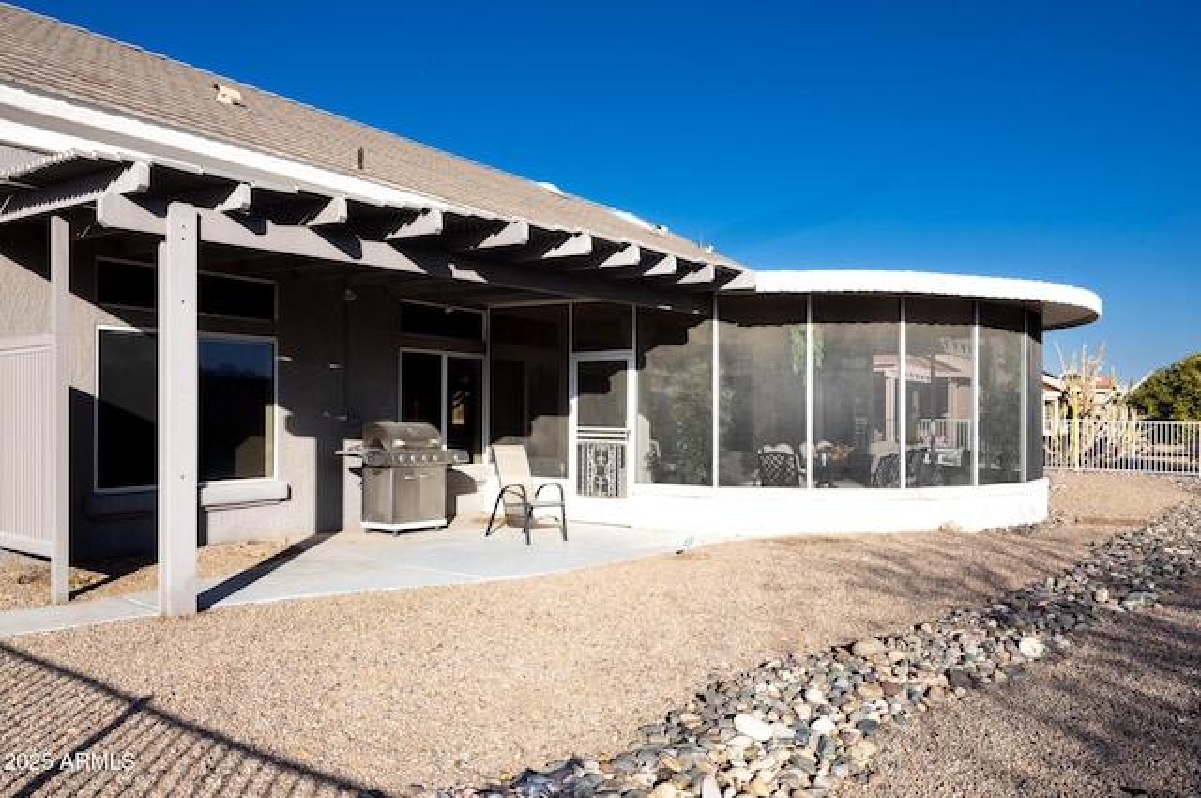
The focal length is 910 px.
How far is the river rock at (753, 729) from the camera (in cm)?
471.5
